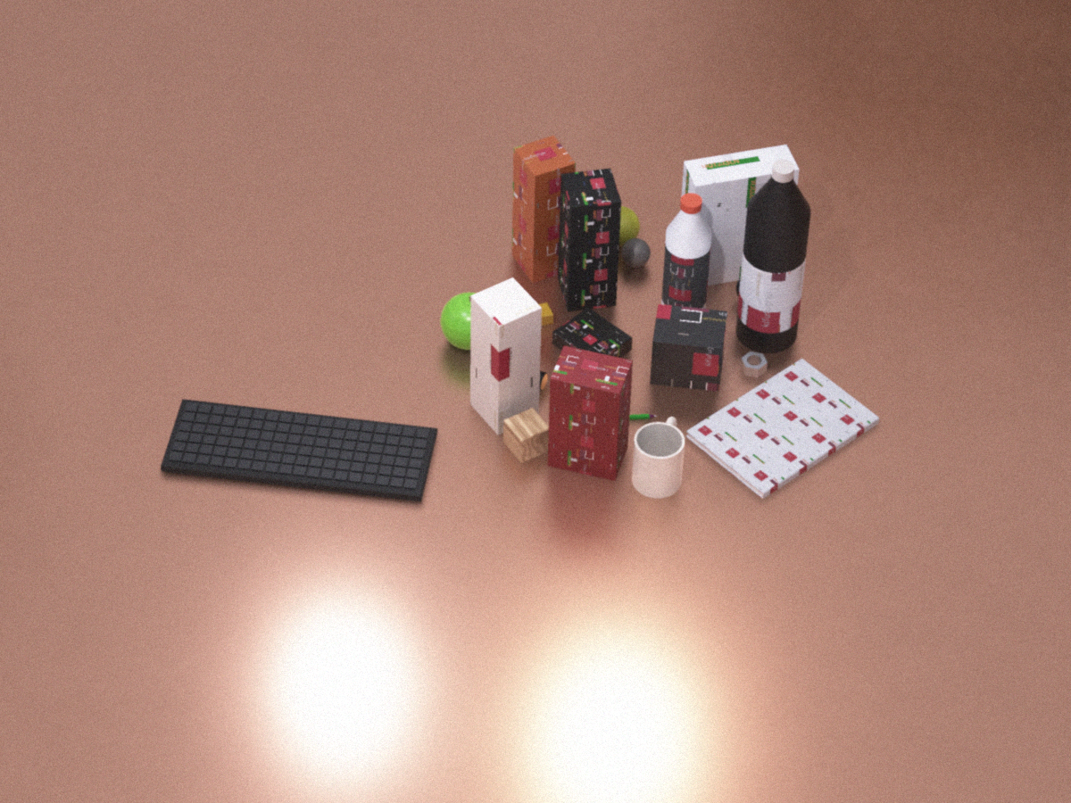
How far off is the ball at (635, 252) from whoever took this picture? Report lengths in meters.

4.14 metres

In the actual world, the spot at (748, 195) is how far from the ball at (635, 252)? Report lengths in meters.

0.20 metres

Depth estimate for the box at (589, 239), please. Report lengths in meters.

4.01 metres

